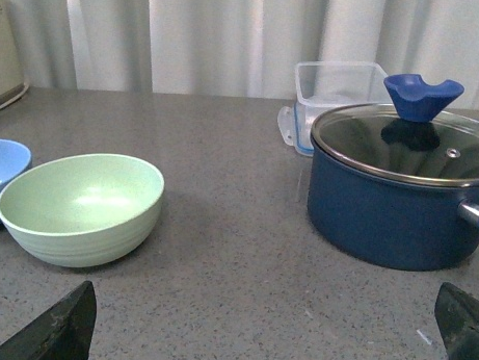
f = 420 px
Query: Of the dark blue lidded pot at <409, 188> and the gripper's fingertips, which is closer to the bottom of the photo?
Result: The gripper's fingertips.
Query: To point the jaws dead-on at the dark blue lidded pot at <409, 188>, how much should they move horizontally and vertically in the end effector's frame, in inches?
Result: Right: 5.1 inches, down: 3.0 inches.
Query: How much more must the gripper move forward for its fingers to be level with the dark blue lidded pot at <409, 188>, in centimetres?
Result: 19.3 centimetres.
